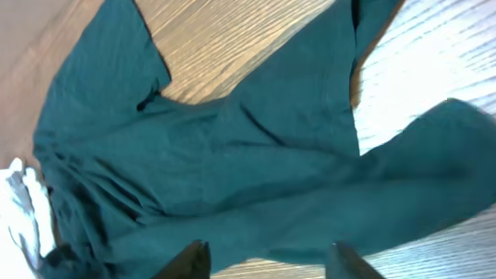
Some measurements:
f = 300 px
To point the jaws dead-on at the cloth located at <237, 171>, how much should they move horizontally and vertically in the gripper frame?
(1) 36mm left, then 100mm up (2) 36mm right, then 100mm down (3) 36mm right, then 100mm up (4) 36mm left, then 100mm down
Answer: (4)
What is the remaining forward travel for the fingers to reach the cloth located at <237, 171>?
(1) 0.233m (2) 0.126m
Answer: (1)
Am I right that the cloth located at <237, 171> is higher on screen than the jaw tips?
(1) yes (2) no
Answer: (1)
